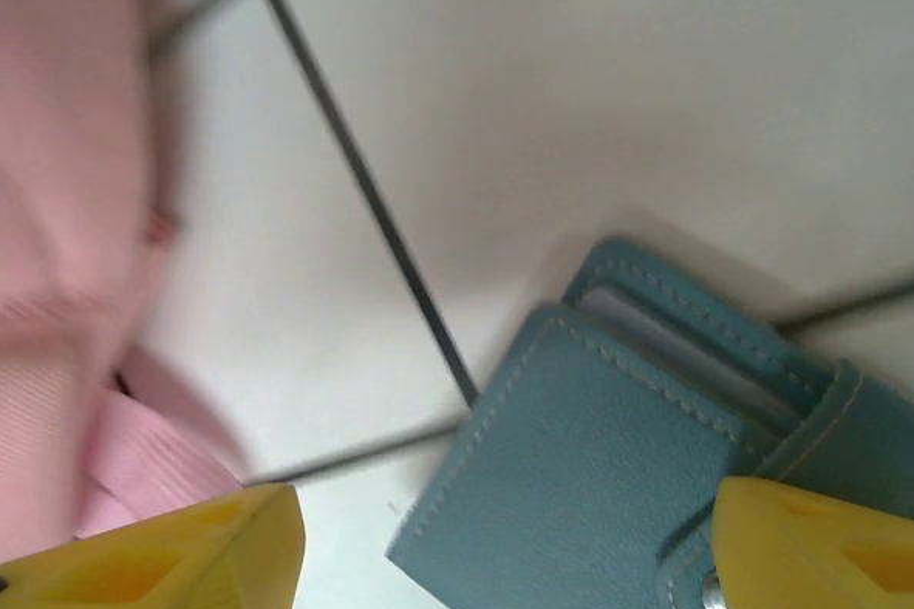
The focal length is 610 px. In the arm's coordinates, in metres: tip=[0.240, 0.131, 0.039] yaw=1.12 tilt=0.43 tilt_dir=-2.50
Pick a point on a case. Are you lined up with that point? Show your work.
Case: at (617, 513)
Where the gripper would land: (550, 444)
Gap right in the image ≈ 0.013 m
Gap up in the image ≈ -0.011 m
Image right, in the arm's axes = (cos(yaw), sin(yaw)) = (cos(1.12), sin(1.12)) = (0.436, 0.900)
Image up, in the arm's axes = (-sin(yaw), cos(yaw)) = (-0.900, 0.436)
Move = gap right * image right + gap up * image up = 0.013 * (0.436, 0.900) + (-0.011) * (-0.900, 0.436) = (0.016, 0.007) m
Target = tip + move = (0.240, 0.131) + (0.016, 0.007) = (0.256, 0.138) m
Length of the move = sqrt(0.016^2 + 0.007^2) = 0.017 m
Lined up (within 0.02 m)? 0.017 < 0.02, so yes
